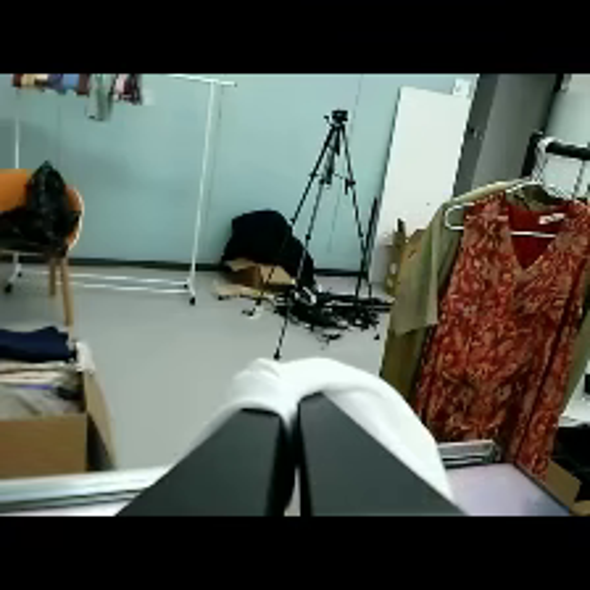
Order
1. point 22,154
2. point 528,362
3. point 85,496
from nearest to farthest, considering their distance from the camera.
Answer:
point 85,496 → point 528,362 → point 22,154

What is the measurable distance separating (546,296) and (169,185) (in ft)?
10.382

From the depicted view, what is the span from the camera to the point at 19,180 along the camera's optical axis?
306.1cm

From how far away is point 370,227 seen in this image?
4.799 metres

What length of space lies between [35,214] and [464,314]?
89.02 inches

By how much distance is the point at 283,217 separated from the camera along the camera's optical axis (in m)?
4.504

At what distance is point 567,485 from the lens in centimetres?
228.5

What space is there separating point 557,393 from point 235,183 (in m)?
3.177

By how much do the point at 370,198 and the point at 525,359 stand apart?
10.774ft

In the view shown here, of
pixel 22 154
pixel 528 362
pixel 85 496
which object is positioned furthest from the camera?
pixel 22 154

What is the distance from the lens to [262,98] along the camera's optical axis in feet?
13.879

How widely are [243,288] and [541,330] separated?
3.280 m

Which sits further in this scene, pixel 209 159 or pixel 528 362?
pixel 209 159

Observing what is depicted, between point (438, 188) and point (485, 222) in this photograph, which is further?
point (438, 188)

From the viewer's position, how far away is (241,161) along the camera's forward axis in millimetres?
4349

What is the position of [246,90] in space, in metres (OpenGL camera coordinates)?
(-0.188, 1.416, -4.180)

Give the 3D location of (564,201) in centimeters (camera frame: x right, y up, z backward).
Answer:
(68.2, 24.3, -148.6)

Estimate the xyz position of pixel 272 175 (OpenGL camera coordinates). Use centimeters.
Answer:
(-1.5, 91.4, -445.2)

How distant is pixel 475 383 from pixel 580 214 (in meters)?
0.471

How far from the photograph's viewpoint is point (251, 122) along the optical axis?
426.9cm

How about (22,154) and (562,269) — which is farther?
(22,154)

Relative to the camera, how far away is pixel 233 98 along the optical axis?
4.173 metres

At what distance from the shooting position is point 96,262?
14.122ft
